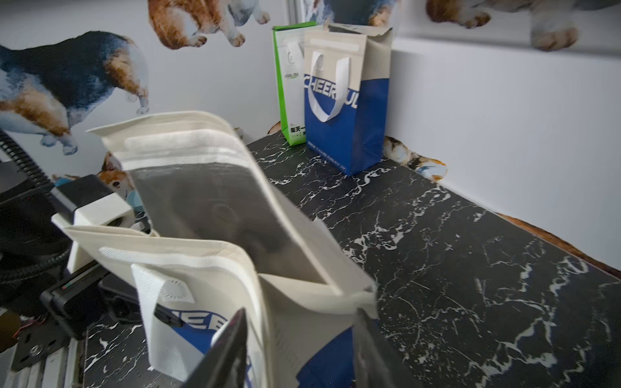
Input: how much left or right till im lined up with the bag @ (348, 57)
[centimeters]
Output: right: 8.4
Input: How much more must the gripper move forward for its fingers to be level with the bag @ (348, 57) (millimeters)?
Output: 414
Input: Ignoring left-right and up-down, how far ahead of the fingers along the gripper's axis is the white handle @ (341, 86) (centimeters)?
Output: 41.2
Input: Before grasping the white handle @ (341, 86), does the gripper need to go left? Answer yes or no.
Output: No
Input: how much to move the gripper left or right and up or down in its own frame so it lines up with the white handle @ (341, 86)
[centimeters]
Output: right: 7.5; up: 7.8
